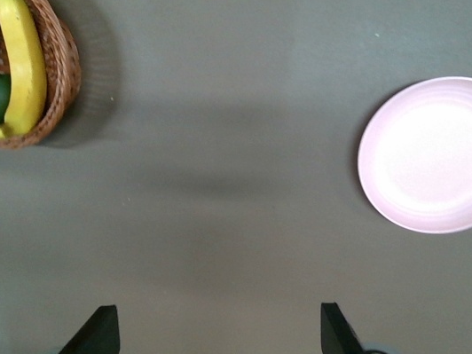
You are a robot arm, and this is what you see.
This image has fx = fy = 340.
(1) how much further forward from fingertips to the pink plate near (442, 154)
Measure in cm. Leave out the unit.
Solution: 27.6
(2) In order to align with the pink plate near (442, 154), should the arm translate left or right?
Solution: right
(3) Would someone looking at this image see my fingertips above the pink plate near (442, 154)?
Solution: no
